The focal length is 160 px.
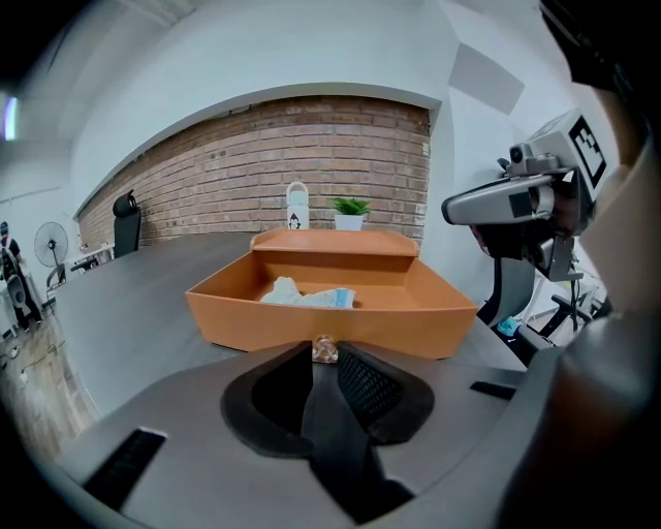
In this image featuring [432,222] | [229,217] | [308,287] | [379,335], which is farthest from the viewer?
[229,217]

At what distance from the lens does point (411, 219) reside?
74.7 cm

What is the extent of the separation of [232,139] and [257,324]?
3.255ft

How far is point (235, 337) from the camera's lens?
0.409ft

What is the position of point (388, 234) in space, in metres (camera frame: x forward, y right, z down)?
(0.312, 0.122, -0.064)

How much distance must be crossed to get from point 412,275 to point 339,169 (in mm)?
667

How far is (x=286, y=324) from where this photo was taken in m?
0.116

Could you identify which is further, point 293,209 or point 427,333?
point 293,209

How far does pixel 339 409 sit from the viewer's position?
0.293 ft

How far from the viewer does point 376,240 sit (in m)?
0.279

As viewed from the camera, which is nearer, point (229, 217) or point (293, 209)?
point (293, 209)

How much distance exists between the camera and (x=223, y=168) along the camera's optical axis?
677 millimetres

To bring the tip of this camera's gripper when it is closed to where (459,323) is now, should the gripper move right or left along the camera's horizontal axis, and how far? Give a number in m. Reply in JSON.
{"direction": "right", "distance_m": 0.108}

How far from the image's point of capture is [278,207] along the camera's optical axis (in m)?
0.751

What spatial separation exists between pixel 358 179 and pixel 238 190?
634 mm

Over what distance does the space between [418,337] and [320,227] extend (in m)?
0.722

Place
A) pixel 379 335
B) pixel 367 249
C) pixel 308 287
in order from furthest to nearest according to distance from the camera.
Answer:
pixel 308 287
pixel 367 249
pixel 379 335

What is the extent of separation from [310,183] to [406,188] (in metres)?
0.480

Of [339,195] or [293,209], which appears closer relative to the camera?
[293,209]

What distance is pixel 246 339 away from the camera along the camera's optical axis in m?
0.123

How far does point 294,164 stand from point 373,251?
27.60 inches

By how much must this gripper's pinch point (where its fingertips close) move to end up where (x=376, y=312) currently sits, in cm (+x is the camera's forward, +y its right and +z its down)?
(0.0, 2.6, -1.8)

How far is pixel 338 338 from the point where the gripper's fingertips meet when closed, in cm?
0.8

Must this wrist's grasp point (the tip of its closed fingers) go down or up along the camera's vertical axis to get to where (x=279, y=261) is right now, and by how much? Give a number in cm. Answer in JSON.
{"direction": "up", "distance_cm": 5.8}

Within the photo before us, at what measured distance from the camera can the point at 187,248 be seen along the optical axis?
0.487 metres

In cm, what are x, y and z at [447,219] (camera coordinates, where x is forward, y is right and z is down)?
(12.0, 10.7, -4.1)

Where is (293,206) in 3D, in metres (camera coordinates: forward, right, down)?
(0.563, -0.140, -0.223)
